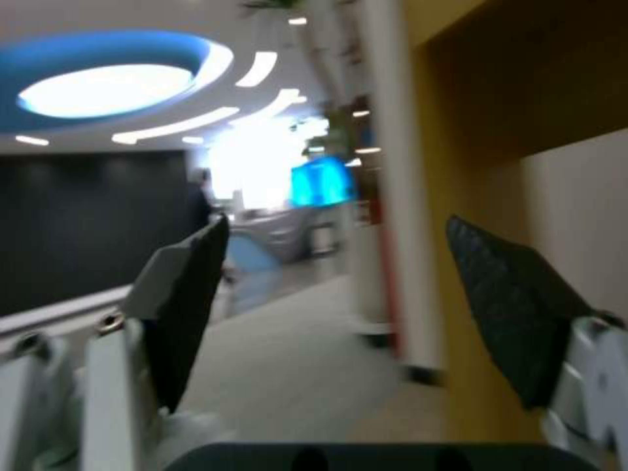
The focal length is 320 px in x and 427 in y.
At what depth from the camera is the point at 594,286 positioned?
86.3 cm
